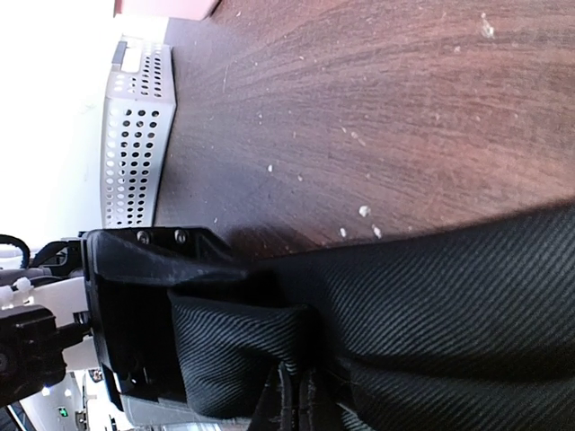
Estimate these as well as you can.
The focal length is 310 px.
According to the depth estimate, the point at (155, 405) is 10.8 centimetres from the camera.
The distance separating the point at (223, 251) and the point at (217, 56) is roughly 14.1 centimetres.
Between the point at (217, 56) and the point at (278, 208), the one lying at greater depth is the point at (217, 56).
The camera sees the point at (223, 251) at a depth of 14.0 centimetres.
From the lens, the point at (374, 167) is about 7.6 centimetres away.
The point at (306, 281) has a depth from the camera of 9.2 centimetres.
